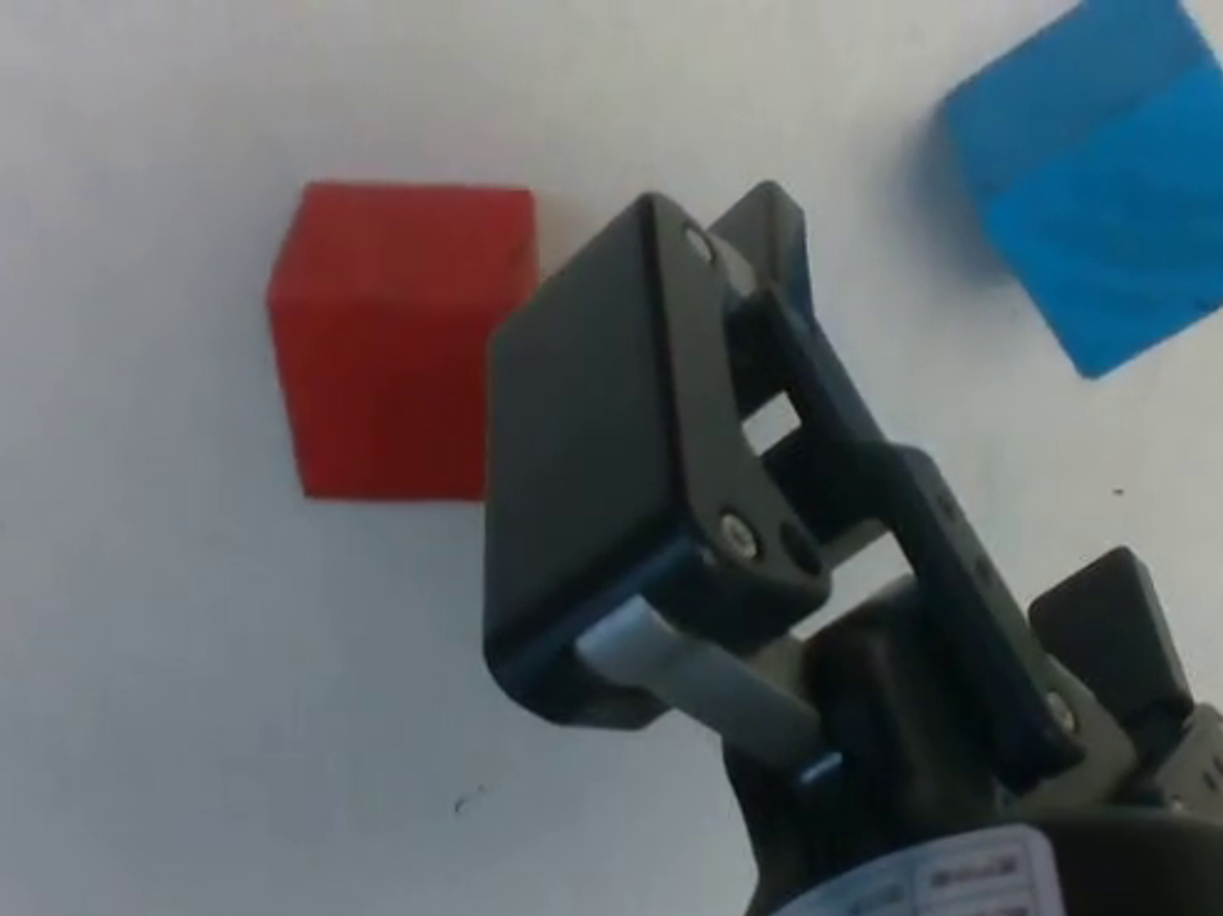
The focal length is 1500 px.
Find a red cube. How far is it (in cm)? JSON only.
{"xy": [399, 278], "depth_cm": 30.0}
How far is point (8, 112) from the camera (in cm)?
31.7
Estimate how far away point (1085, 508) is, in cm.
39.7
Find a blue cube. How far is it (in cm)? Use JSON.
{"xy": [1125, 191], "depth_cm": 28.3}
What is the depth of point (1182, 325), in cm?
30.2
